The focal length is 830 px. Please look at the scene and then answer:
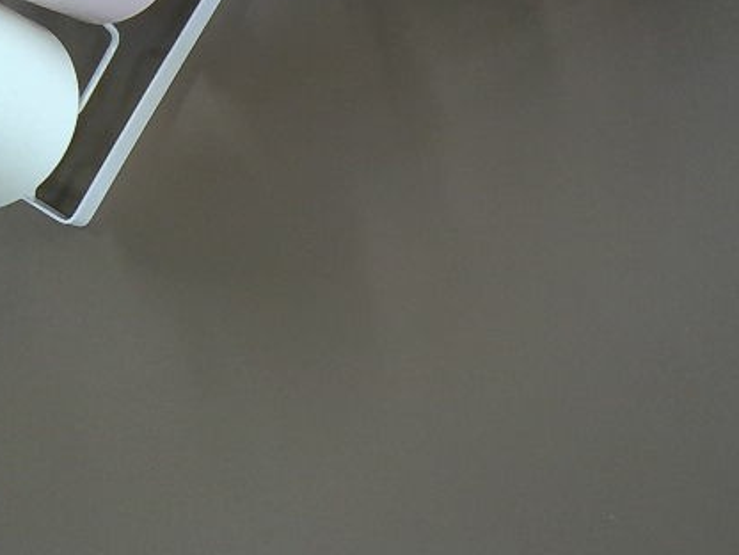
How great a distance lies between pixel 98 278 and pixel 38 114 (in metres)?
0.114

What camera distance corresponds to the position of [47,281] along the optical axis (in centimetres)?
38.3

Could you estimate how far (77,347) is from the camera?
37.9cm

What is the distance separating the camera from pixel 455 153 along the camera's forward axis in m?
0.361

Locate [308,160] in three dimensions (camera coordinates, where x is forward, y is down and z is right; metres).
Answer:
(0.370, -0.052, -0.028)

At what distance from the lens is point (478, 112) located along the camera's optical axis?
361 mm

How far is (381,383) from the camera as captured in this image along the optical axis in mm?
360

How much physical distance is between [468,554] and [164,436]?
142 millimetres

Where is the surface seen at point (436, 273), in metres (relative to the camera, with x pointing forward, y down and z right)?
(0.359, -0.002, 0.029)

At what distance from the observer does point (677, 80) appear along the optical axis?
35.0cm

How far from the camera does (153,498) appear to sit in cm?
37.0

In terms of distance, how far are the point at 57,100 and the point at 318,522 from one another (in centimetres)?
20.2

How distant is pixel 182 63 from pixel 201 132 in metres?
0.033

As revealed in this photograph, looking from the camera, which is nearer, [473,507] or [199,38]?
[473,507]

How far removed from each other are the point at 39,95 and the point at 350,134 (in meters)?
0.136

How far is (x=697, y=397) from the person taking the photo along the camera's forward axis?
0.341 meters

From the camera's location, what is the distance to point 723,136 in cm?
34.6

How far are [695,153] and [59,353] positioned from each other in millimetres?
295

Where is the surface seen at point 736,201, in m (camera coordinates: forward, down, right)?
(0.344, -0.032, 0.153)

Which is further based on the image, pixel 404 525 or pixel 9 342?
pixel 9 342
